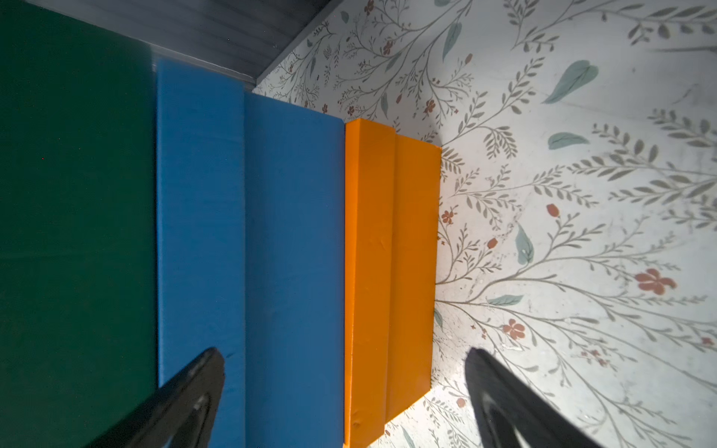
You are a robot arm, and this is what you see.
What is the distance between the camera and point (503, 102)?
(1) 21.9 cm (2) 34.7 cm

(1) 21.9 cm

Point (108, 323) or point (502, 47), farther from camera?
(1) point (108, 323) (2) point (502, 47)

(2) point (502, 47)

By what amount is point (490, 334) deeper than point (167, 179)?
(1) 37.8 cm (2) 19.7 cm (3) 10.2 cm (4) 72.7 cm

(3) 10.2 cm

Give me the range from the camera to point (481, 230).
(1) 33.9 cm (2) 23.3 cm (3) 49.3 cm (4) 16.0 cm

(2) 23.3 cm

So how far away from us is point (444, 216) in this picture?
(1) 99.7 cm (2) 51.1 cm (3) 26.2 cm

(3) 26.2 cm

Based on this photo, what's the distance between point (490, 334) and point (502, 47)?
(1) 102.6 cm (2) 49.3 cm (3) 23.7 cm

(3) 23.7 cm

